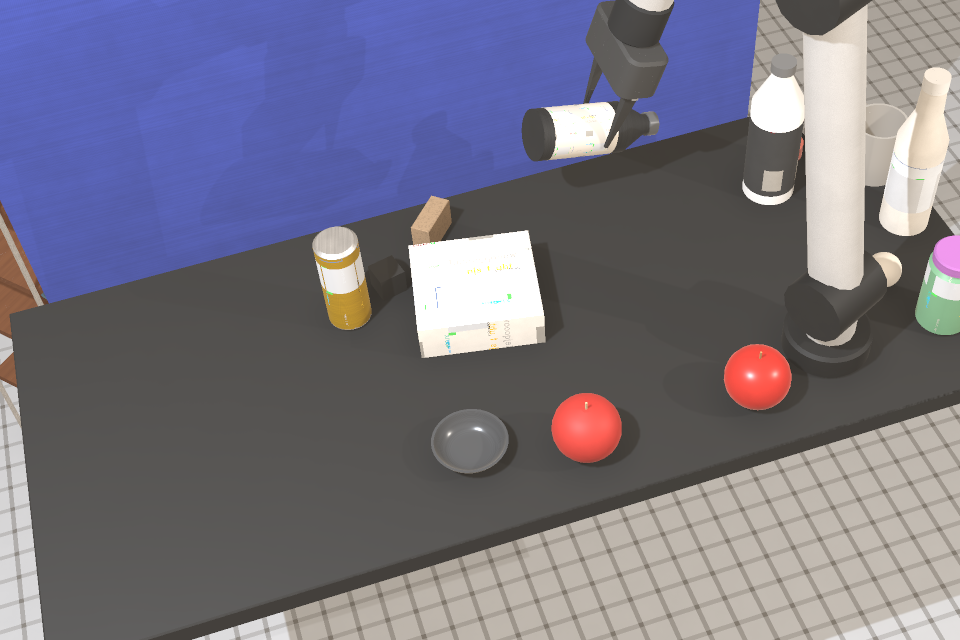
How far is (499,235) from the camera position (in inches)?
65.65

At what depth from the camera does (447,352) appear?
5.290 feet

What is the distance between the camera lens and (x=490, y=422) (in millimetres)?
1529

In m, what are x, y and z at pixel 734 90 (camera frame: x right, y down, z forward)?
(0.418, -0.377, 2.218)

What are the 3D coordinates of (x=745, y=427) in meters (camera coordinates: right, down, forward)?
(0.299, 0.121, 1.519)

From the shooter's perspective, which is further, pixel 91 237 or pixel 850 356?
pixel 91 237

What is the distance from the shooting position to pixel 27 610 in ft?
7.990

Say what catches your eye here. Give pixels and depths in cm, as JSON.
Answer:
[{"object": "box", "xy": [432, 221], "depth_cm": 170.4}, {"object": "bottle", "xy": [917, 159], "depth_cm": 159.5}]

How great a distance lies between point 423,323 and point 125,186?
63.7 centimetres

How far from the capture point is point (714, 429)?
1520 mm

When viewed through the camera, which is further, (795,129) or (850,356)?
(795,129)

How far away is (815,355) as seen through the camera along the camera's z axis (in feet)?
5.037

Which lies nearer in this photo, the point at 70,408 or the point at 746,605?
the point at 70,408

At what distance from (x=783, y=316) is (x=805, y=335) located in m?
0.070

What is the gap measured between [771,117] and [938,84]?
0.199 m

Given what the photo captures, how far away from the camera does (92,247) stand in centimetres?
204.8

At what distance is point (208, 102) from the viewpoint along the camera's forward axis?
1919mm

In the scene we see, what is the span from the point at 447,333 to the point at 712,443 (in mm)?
331
